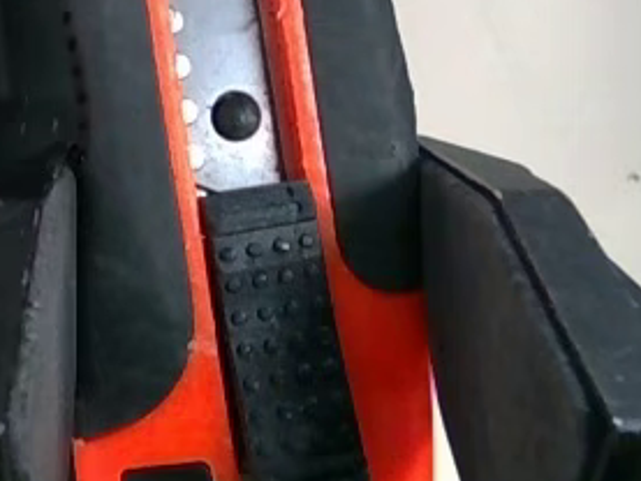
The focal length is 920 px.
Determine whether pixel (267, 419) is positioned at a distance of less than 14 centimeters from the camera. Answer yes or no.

yes

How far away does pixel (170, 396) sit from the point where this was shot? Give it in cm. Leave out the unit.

9.4

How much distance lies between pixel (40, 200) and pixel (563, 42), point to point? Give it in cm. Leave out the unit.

14.1

